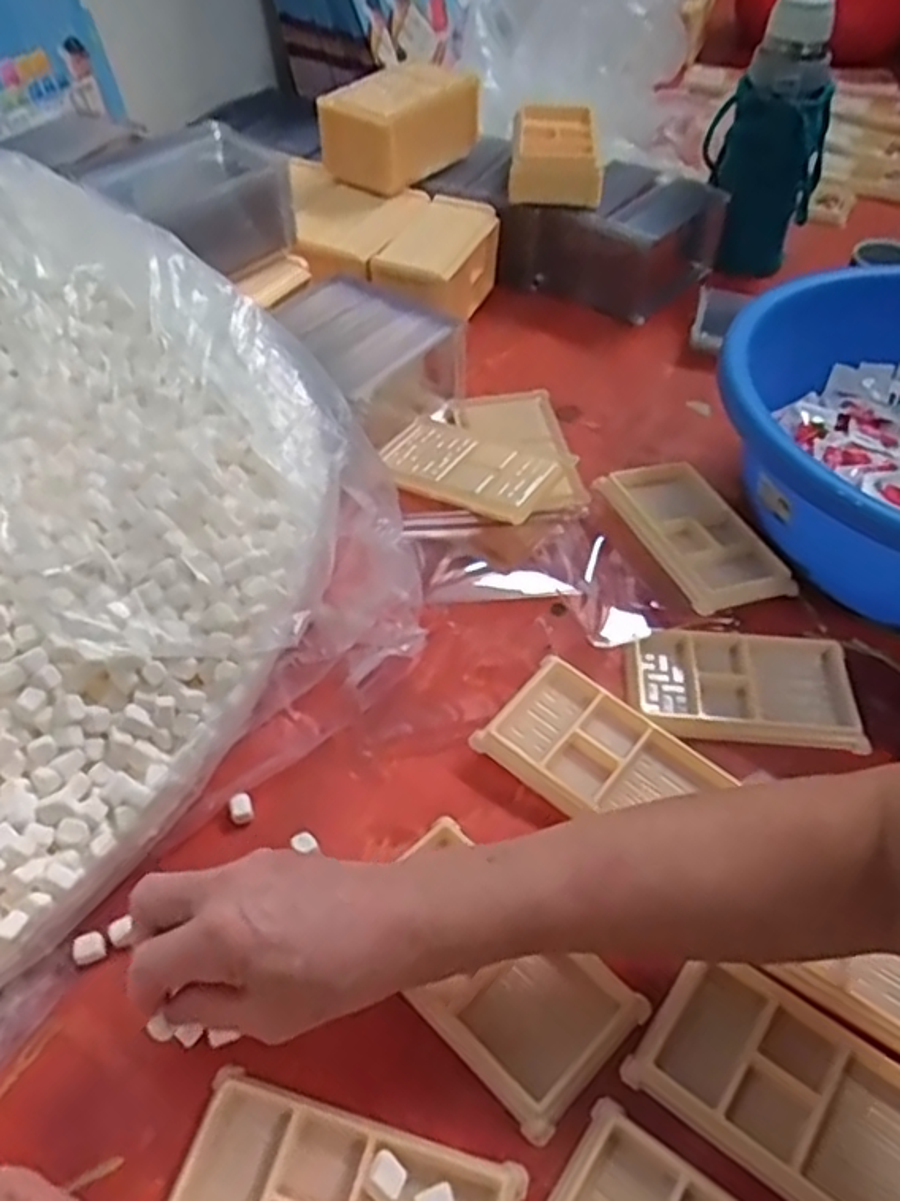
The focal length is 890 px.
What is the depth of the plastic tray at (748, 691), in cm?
53.7
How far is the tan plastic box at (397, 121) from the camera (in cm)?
84.1
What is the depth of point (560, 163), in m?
0.825
